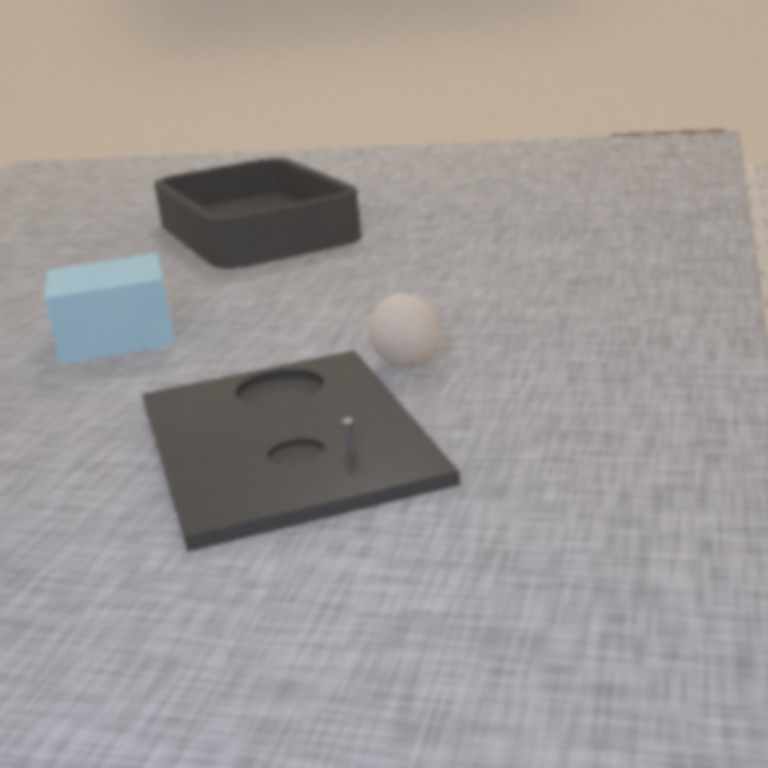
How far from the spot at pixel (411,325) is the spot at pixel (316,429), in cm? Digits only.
10.0
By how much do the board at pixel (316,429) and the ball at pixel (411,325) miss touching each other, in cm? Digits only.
0.8
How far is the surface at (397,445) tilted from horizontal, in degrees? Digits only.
0
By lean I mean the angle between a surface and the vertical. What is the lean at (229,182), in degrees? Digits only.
0
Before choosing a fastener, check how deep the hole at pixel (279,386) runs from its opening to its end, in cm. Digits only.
0.5
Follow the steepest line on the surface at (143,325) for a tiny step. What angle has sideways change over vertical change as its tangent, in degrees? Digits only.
0
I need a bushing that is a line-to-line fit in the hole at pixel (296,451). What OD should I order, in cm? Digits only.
2.9
